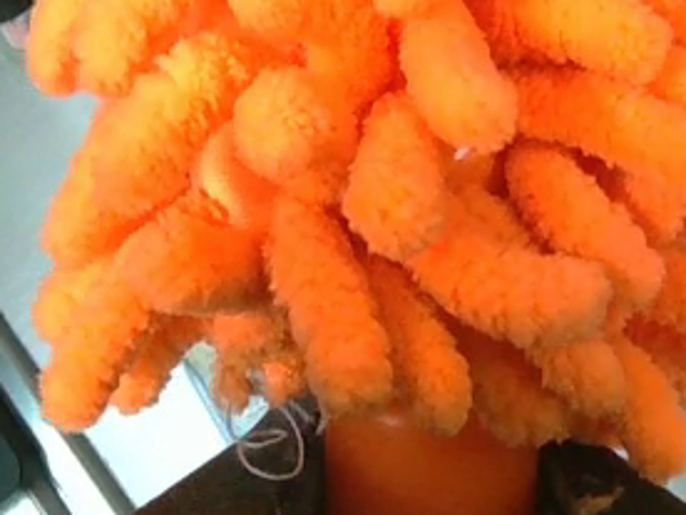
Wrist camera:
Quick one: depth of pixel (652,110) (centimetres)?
9.4

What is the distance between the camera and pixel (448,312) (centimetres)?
9.5

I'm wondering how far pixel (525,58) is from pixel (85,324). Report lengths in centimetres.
5.0

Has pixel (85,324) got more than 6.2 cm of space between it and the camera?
Yes

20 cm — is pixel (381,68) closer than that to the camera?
Yes

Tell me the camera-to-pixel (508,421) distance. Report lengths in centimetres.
10.1

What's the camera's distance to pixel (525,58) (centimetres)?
9.7

